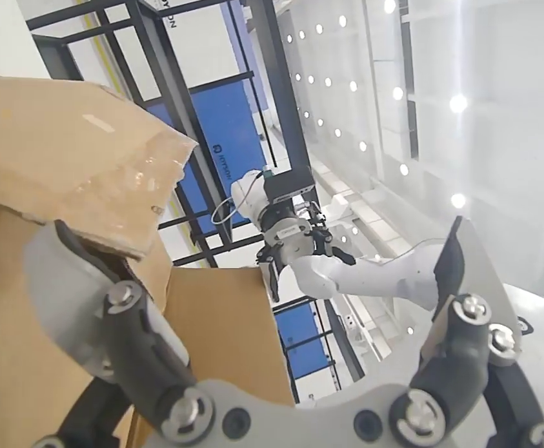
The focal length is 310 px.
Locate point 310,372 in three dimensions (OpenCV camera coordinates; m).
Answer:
(0.499, 1.941, 4.096)

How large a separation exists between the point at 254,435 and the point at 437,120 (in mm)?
5993

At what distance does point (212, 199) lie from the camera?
1.041m

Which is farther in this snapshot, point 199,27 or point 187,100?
point 199,27

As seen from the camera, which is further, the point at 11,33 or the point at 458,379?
the point at 11,33

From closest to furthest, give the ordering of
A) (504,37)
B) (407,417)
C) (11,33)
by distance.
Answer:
(407,417)
(11,33)
(504,37)

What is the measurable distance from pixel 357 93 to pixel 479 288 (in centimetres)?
663.3

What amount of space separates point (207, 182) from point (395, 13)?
17.604 feet

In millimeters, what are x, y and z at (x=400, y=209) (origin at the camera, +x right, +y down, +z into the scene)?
(2719, -309, 6328)

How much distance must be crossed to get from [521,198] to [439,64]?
97.54 inches

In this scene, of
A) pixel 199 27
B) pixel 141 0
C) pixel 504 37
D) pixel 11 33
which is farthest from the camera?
pixel 504 37

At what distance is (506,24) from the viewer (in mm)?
3561

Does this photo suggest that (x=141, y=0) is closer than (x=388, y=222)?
Yes

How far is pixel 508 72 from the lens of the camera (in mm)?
3799

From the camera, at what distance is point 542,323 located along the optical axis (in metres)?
0.385

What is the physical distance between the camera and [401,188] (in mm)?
6251

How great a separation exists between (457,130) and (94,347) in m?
5.884

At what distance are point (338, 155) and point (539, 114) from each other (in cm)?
399.4

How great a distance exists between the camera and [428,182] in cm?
574.3

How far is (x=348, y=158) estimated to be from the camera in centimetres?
693.2

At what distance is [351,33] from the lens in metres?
5.467

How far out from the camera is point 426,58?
4.615 metres

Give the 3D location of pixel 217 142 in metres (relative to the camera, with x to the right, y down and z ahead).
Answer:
(-0.540, -0.808, 3.071)
